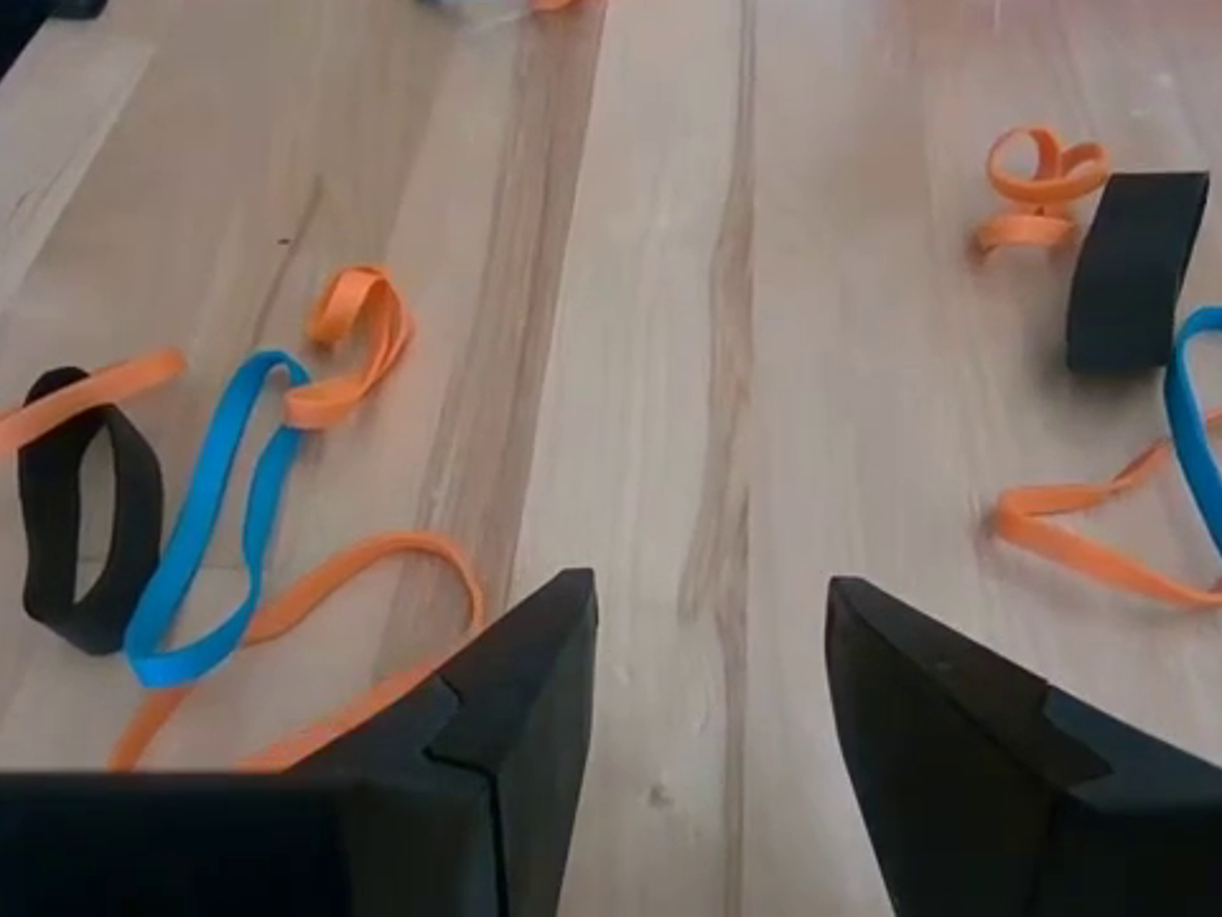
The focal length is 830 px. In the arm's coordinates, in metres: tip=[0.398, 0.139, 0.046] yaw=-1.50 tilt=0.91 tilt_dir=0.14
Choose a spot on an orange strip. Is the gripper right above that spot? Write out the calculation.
Orange strip: pixel (1024, 531)
Where the gripper would land: (724, 707)
Gap right in the picture ≈ 0.062 m
Gap up in the picture ≈ 0.034 m
Picture right, in the arm's axes = (cos(yaw), sin(yaw)) = (cos(-1.50), sin(-1.50)) = (0.071, -0.997)
Picture up, in the arm's axes = (-sin(yaw), cos(yaw)) = (0.997, 0.071)
Move = gap right × picture right + gap up × picture up = 0.062 × (0.071, -0.997) + 0.034 × (0.997, 0.071) = (0.038, -0.059) m
New position = tip + move = (0.398, 0.139) + (0.038, -0.059) = (0.436, 0.080) m
Distance to move = √(0.038² + (-0.059)²) = 0.070 m
Lined up (within 0.02 m)? 0.070 ≥ 0.02, so no
